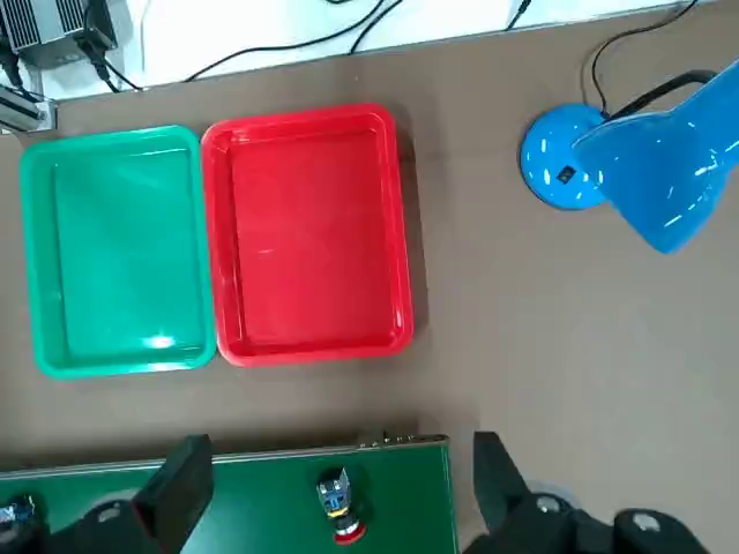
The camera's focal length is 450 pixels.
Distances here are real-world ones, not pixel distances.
how far apart pixel (507, 297) and pixel (196, 346) 17.1in
Pick the farther one: pixel (196, 346) or pixel (617, 122). Pixel (196, 346)
how far is pixel (233, 38) from pixel (336, 253) in real life 13.5in
